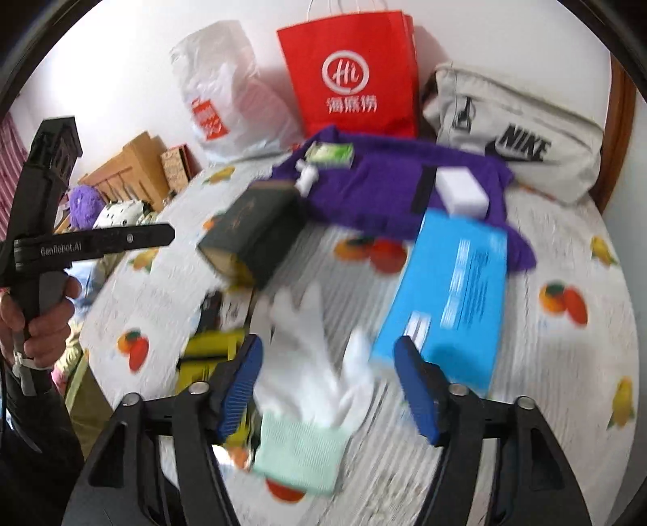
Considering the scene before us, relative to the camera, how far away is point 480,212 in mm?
263

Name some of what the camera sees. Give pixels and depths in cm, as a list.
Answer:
- glove [316,364]: 21.4 cm

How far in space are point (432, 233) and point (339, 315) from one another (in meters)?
0.12

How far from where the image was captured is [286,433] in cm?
17.8

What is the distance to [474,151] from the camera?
323 millimetres

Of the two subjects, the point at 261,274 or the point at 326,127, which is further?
the point at 326,127

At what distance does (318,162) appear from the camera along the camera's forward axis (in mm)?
387

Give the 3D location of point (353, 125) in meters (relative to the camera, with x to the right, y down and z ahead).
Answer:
(0.047, -0.287, 0.415)

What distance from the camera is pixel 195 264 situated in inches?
12.84

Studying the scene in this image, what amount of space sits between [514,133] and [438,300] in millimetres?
329

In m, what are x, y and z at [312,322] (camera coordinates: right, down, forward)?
(-0.016, 0.046, 0.241)

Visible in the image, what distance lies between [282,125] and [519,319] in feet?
1.71

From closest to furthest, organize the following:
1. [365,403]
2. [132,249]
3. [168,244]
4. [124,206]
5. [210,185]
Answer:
[132,249]
[168,244]
[365,403]
[210,185]
[124,206]

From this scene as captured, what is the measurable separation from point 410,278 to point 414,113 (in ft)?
1.16

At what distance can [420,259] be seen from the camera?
194 mm

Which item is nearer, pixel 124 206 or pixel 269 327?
pixel 269 327

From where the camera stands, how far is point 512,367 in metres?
0.17

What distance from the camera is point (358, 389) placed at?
19.3 cm
